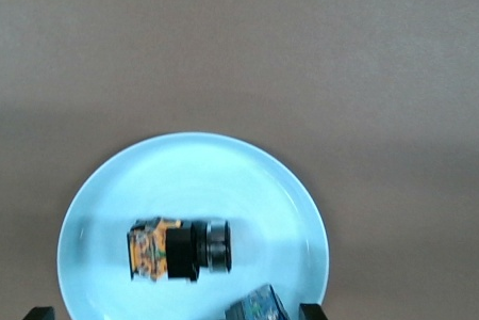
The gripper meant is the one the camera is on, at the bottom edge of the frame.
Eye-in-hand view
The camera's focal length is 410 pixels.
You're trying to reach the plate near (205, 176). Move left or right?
Right

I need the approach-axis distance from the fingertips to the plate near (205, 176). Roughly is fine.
~128mm

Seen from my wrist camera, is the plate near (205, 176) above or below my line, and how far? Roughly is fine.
Up: 38mm

